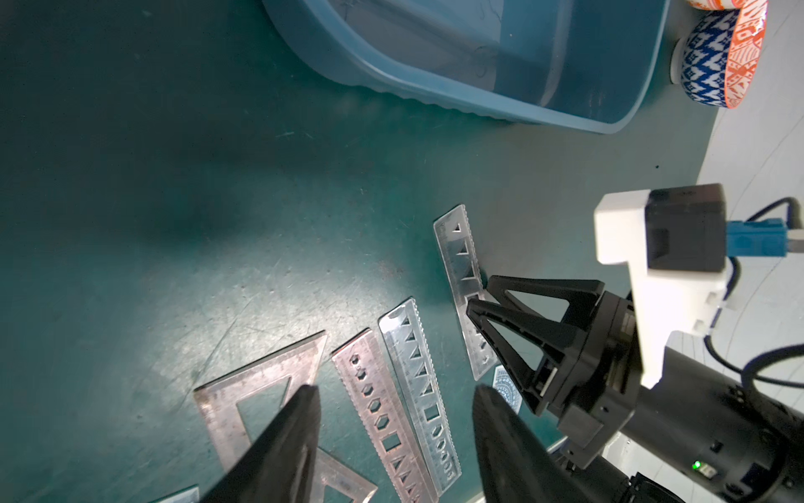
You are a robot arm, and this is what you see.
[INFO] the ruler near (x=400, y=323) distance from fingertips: 4 inches.
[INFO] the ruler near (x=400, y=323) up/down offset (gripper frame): Down 2 inches.
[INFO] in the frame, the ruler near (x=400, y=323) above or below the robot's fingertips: Above.
